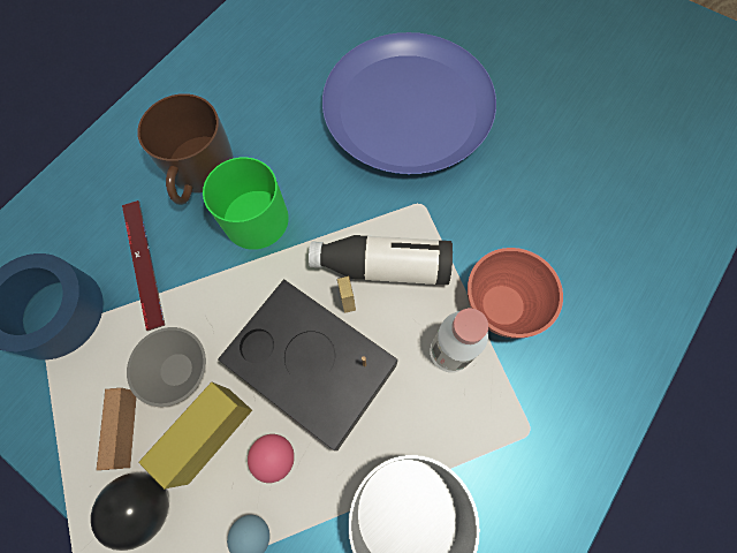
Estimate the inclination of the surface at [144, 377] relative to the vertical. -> 40°
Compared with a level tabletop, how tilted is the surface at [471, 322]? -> 0°
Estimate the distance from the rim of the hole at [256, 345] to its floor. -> 1 centimetre
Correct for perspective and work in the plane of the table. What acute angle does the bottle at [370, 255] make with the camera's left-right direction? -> 4°
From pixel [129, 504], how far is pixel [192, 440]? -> 7 centimetres
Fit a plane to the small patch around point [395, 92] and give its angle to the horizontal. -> 0°
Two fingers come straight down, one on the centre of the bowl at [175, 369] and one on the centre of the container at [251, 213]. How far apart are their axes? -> 20 centimetres
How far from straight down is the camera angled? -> 20°
